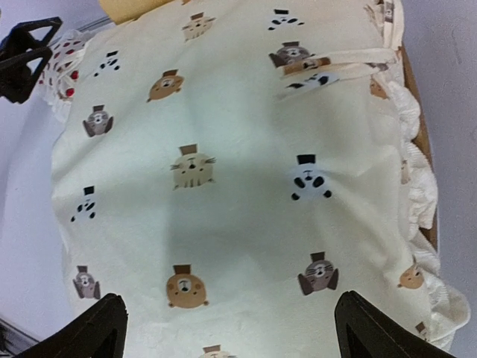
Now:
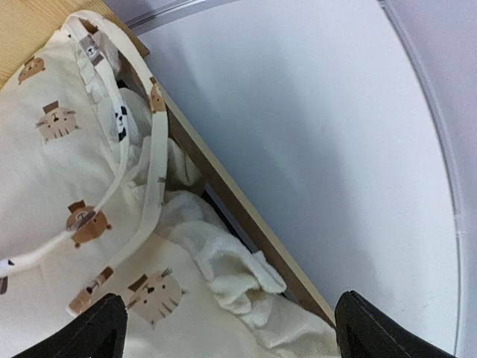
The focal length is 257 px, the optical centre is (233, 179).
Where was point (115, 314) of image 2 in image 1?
on the gripper
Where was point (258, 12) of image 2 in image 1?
out of view
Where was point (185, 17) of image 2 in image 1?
out of view
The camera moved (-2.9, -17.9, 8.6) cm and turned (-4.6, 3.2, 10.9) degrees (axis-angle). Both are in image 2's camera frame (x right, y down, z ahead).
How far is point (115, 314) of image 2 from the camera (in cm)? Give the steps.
Same point in image 1: it moves with the camera, so can't triangulate
Estimated depth ≈ 8.8 cm
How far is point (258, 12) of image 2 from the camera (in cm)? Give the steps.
Same point in image 1: out of view, so can't triangulate
Estimated depth ≈ 27.1 cm
